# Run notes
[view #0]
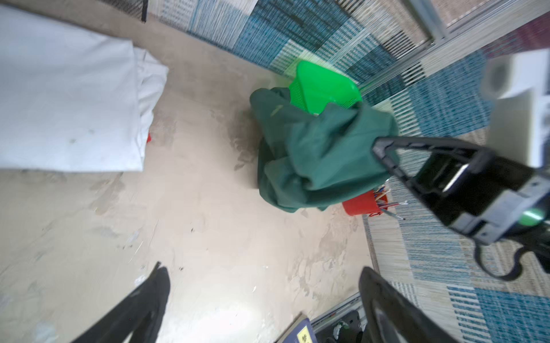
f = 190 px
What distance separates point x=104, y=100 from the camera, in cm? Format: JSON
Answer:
{"answer_cm": 29.7}
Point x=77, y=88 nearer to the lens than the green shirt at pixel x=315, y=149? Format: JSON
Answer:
{"answer": false}
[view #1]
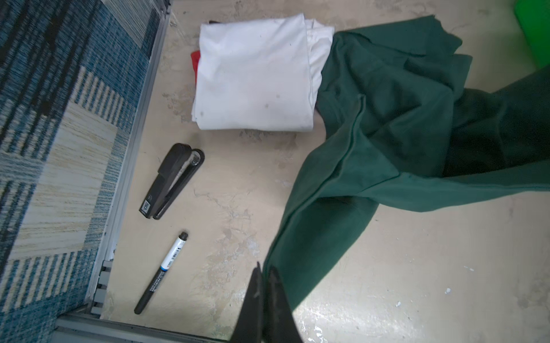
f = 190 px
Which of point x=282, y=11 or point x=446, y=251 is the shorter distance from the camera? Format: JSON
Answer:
{"answer": "point x=446, y=251"}
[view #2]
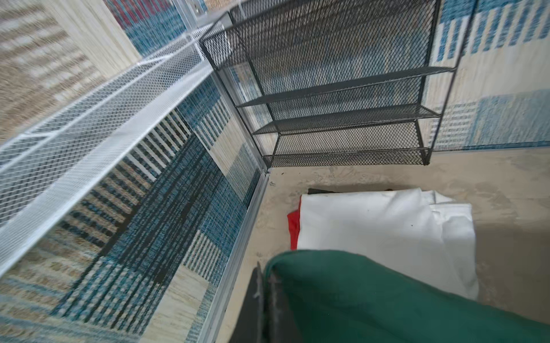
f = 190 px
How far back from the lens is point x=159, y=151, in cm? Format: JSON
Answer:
{"answer_cm": 35.3}
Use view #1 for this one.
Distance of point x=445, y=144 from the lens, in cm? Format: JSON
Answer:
{"answer_cm": 32.4}
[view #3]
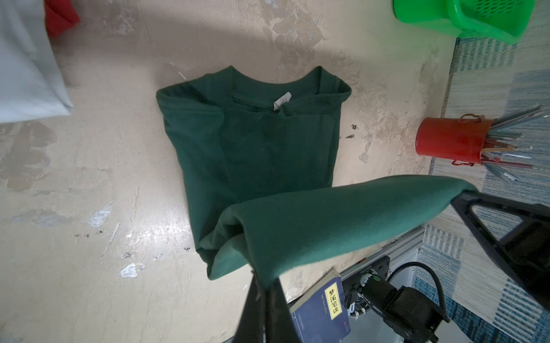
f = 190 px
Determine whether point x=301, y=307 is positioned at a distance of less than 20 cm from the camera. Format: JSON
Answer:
{"answer": false}
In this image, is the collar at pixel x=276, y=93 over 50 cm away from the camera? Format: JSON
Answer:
{"answer": false}
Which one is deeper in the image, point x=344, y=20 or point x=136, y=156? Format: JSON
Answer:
{"answer": "point x=344, y=20"}
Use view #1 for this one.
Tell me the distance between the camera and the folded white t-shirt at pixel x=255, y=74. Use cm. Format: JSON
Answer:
{"answer_cm": 35.3}
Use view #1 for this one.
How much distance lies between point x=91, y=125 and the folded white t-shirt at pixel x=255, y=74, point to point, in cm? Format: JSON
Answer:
{"answer_cm": 34.7}
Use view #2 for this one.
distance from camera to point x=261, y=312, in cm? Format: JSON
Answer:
{"answer_cm": 6.7}
